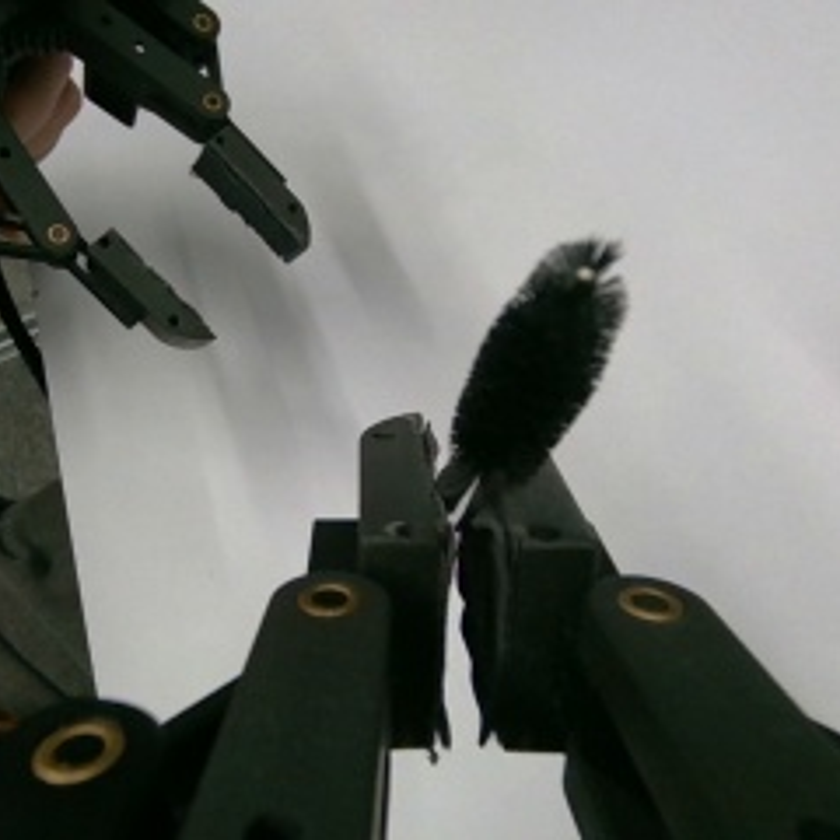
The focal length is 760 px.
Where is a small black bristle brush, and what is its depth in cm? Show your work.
Position in the image: (544, 348)
Edge pixels: (480, 348), (587, 402)
Apparent span = √((587 - 480)² + (402 - 348)²) = 120 px
Real span ≈ 1.3 cm
Distance = focal length · real span / apparent span = 760 · 1.3 / 120 = 8.2 cm
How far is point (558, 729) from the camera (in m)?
0.08
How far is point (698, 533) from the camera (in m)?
0.21
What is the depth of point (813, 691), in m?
0.19
